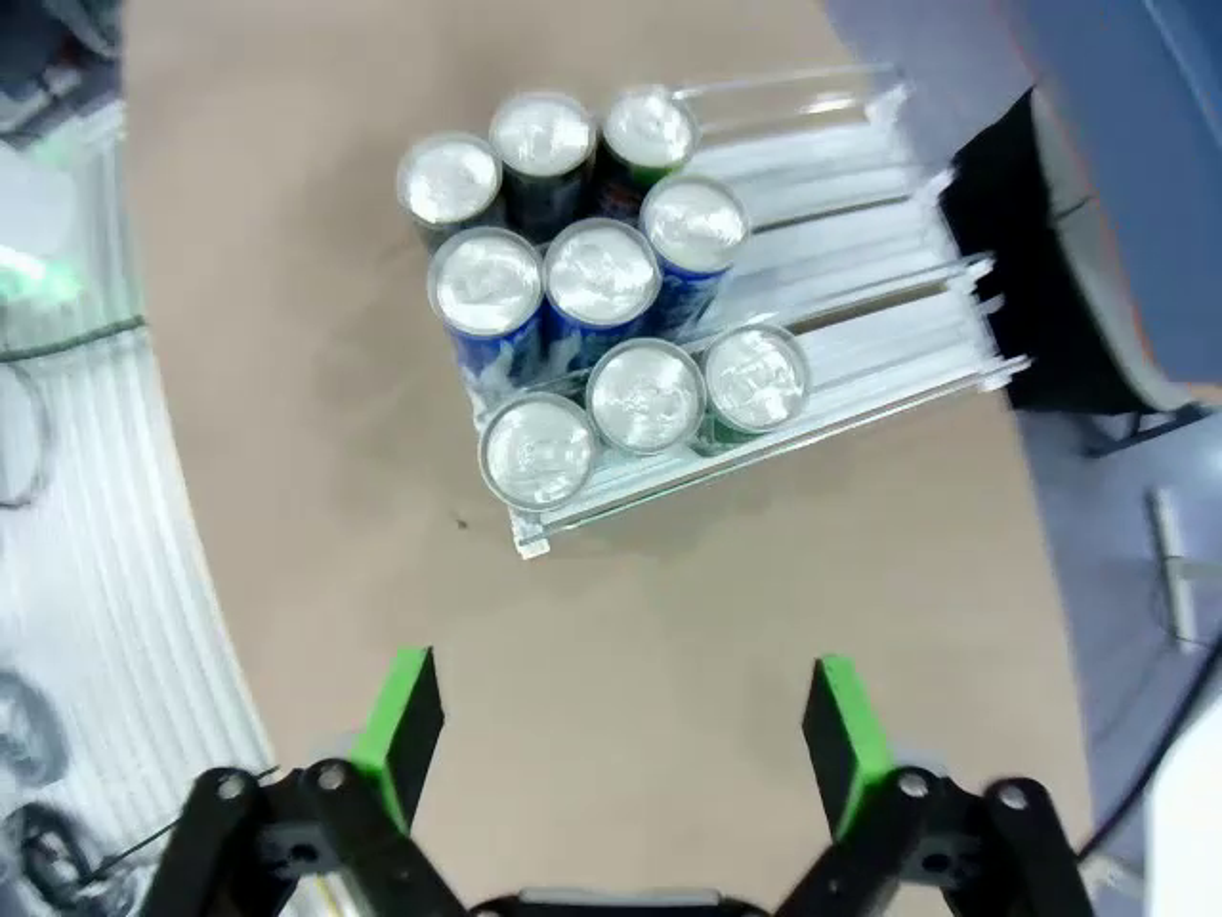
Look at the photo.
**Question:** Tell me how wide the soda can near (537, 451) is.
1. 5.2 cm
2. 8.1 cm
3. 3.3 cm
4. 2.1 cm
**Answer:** 1

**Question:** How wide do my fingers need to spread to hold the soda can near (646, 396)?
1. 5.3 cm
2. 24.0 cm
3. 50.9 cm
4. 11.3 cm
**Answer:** 1

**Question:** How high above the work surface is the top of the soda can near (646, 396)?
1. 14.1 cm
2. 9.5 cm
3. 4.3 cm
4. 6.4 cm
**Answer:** 1

